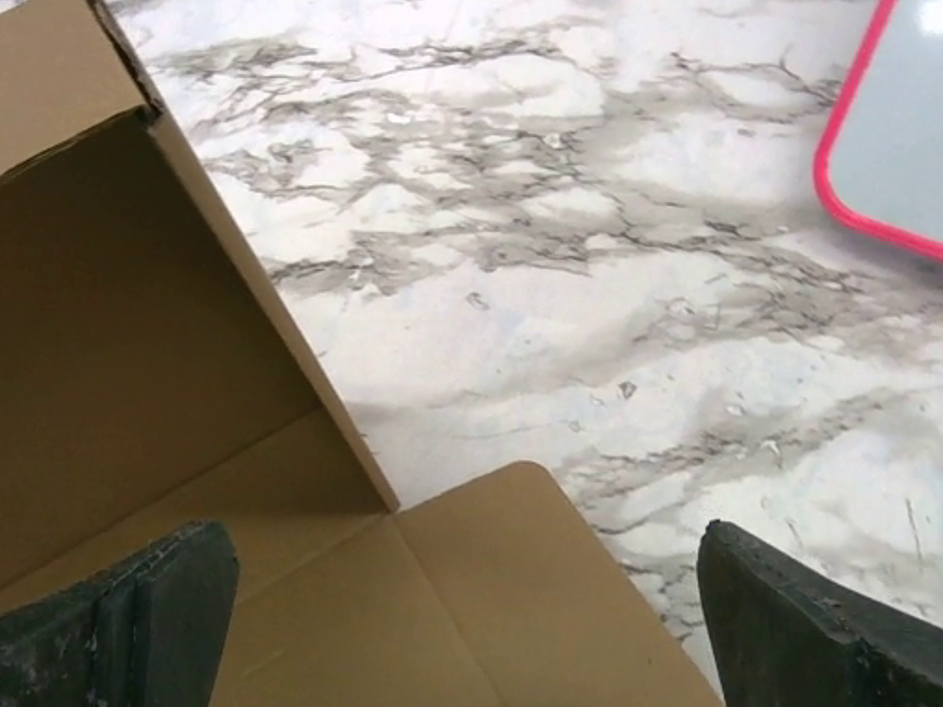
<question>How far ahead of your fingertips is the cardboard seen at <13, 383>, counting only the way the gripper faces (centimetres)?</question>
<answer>7.6 centimetres ahead.</answer>
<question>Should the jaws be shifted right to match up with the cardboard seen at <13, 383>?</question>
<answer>No.</answer>
